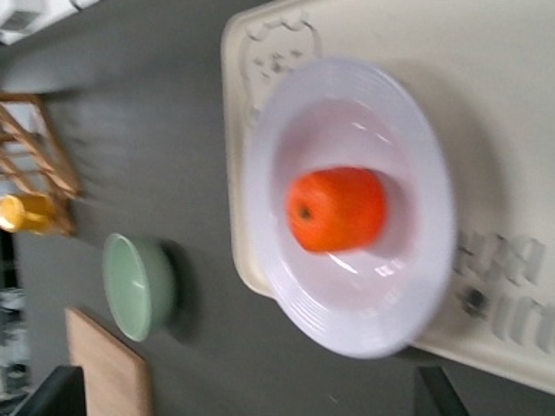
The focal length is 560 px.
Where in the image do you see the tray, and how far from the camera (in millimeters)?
[532,57], 316 millimeters

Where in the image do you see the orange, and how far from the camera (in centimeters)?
[337, 208], 39.0 centimeters

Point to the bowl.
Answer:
(139, 286)

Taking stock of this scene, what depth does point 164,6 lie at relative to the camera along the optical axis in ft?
2.17

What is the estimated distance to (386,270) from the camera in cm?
41.5

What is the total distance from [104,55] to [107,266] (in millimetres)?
312

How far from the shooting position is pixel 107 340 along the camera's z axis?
92.0cm

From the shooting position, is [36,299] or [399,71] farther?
[36,299]

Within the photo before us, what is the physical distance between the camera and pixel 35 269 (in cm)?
130.6

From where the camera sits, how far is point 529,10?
314mm

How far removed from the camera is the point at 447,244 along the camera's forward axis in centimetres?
36.0

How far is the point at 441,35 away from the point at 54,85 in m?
0.85

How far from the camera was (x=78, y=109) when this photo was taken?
0.94 m

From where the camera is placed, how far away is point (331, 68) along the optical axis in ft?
1.34

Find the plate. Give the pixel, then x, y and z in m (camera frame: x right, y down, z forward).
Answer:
(373, 302), at (0.071, 0.070, 0.416)

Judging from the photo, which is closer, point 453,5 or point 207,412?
point 453,5

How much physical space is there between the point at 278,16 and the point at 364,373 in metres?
0.32

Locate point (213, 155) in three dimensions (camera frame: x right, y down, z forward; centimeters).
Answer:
(-7.0, -5.8, 61.1)

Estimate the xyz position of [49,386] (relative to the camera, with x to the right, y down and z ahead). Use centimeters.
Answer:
(-5.6, 4.4, 13.9)

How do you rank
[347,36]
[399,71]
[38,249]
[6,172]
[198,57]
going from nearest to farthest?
[399,71] → [347,36] → [198,57] → [6,172] → [38,249]

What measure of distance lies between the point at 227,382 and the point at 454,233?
0.38m
